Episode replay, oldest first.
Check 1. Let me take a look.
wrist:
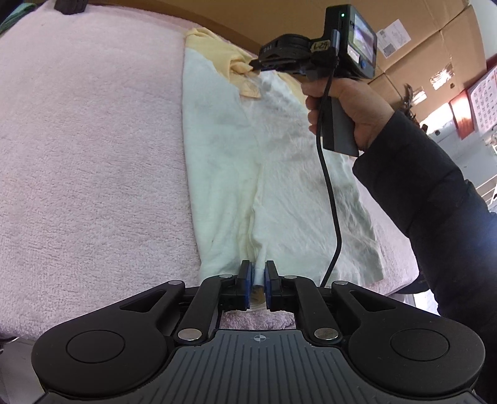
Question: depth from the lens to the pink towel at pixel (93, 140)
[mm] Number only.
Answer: 147

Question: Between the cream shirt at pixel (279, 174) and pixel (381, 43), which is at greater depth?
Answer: pixel (381, 43)

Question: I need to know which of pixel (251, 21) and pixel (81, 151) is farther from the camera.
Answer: pixel (251, 21)

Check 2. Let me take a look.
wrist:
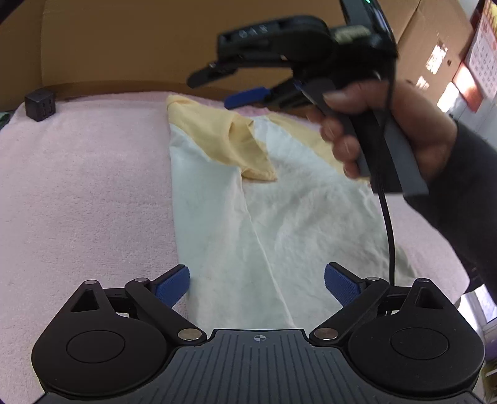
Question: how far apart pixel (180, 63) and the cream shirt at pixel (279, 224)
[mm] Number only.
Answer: 319

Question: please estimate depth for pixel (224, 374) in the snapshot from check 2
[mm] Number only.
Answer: 46

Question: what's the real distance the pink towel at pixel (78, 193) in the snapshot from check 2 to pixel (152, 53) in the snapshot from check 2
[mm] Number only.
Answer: 268

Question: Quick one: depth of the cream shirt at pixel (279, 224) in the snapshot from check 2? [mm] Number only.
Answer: 248

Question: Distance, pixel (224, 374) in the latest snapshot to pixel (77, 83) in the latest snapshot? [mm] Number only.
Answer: 467

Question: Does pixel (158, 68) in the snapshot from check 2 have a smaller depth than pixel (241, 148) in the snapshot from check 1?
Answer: no

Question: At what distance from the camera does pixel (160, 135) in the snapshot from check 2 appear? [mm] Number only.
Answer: 288

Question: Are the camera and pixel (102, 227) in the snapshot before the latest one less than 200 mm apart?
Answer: yes

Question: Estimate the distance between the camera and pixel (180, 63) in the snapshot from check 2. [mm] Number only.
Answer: 332

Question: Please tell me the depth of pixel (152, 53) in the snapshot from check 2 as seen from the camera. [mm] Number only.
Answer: 299

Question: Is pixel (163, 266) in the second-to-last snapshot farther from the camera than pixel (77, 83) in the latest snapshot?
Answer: no

